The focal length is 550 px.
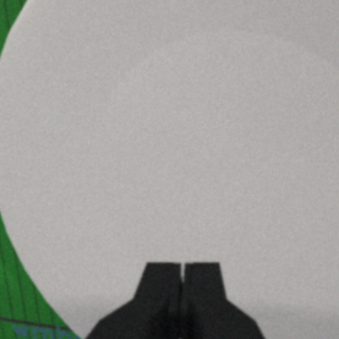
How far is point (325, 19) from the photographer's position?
223mm

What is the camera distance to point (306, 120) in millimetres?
244

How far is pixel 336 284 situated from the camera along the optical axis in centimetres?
26.6

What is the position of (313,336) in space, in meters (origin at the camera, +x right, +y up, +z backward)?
(0.074, -0.086, -0.276)

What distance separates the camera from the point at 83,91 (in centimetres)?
27.3

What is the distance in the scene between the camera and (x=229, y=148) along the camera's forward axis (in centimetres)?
26.1

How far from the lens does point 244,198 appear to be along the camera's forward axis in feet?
0.878

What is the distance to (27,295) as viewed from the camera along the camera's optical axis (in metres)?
0.342

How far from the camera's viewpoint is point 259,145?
0.255 metres

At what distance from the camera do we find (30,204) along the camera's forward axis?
0.301m
